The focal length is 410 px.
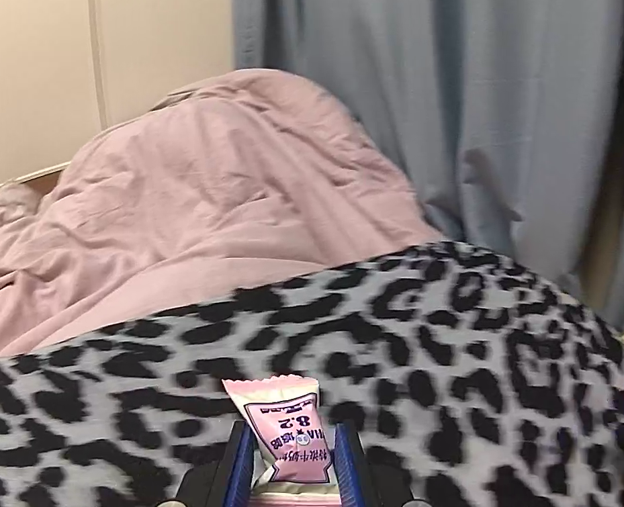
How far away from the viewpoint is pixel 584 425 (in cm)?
20.5

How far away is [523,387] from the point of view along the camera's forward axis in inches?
9.14

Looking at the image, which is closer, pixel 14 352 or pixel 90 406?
pixel 90 406

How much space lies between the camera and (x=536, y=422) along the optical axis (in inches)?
8.24

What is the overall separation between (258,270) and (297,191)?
10.11 inches

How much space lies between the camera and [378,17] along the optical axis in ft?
2.288

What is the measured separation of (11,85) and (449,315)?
112.8cm

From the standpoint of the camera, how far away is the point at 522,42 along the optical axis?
0.466 m

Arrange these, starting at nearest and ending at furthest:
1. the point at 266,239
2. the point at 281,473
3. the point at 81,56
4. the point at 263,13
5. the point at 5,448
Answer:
the point at 281,473, the point at 5,448, the point at 266,239, the point at 81,56, the point at 263,13

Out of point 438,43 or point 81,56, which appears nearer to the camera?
point 438,43

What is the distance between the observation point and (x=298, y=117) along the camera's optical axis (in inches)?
36.38

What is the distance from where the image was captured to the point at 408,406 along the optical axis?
218 millimetres

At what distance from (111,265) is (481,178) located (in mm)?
583

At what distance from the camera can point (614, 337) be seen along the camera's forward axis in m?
0.281

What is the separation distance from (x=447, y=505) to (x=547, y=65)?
52.2cm

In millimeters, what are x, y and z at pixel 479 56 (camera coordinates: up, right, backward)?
(297, 241, -520)

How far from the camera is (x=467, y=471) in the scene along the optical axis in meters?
0.182

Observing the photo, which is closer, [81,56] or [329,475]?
[329,475]

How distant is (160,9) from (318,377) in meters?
1.090

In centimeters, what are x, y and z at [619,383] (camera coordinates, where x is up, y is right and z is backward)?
(-8.5, 23.4, -23.6)

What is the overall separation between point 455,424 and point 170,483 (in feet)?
0.512

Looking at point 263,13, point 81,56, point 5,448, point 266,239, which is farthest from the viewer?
point 263,13

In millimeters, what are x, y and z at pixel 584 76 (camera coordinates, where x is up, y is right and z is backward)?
(219, 308, -368)
